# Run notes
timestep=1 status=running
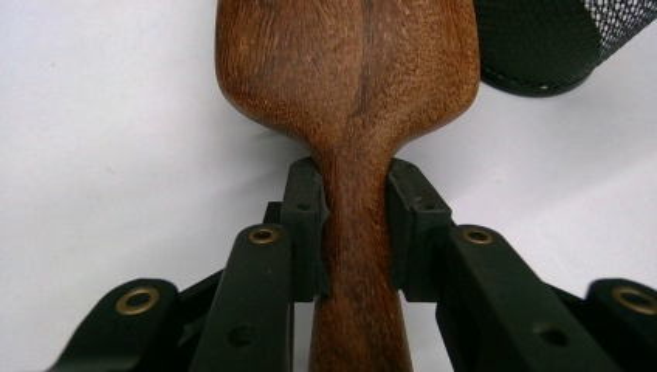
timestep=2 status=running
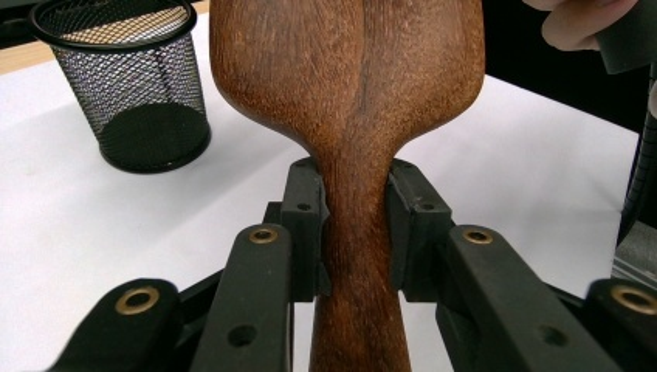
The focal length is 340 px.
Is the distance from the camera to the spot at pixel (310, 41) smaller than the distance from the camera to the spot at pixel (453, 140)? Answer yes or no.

yes

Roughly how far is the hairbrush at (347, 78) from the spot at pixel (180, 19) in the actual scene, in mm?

I'd say 175 millimetres.

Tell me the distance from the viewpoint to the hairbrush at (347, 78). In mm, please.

101 millimetres, roughly.

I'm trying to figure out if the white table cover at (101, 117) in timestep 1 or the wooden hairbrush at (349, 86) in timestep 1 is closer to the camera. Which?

The wooden hairbrush is closest.

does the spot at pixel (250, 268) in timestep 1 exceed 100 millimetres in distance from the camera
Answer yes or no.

no

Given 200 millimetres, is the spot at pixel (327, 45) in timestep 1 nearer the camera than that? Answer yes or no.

yes

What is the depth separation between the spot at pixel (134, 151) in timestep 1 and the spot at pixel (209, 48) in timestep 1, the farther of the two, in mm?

21 millimetres.

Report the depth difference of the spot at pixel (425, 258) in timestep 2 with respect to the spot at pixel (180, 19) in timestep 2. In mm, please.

Approximately -136 millimetres.

